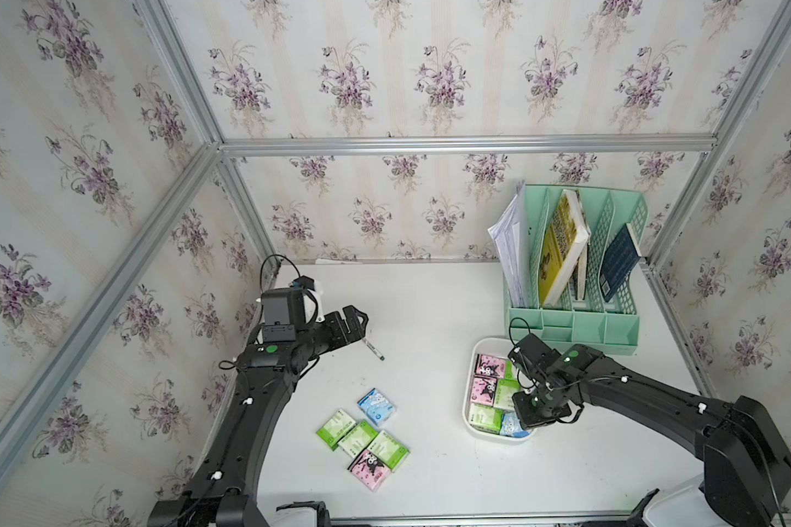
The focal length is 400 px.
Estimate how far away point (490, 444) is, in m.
0.872
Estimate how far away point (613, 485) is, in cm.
81.7
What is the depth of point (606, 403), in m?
0.563
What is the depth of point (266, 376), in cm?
53.1
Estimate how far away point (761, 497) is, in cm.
43.0
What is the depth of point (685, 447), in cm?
48.5
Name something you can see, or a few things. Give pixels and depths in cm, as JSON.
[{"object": "dark blue notebook", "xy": [615, 268], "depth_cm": 108.7}, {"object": "thin book in organizer", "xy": [582, 273], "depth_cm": 105.3}, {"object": "yellow book", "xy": [555, 271], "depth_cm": 100.4}]
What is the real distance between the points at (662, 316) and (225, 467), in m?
1.089
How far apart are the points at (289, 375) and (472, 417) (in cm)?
44.7
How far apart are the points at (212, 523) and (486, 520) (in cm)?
53.4
